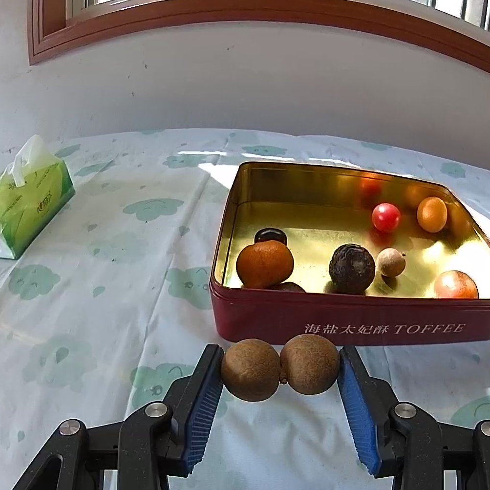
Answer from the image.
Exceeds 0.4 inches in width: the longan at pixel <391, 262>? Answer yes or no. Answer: yes
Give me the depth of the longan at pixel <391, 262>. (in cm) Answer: approximately 23.9 centimeters
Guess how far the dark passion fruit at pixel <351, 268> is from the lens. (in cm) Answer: approximately 22.4 centimeters
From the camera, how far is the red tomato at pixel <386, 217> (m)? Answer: approximately 0.285 meters
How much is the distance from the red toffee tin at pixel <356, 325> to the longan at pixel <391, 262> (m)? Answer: approximately 0.082 meters
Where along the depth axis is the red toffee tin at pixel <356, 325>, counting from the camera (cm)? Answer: approximately 18.4 centimeters
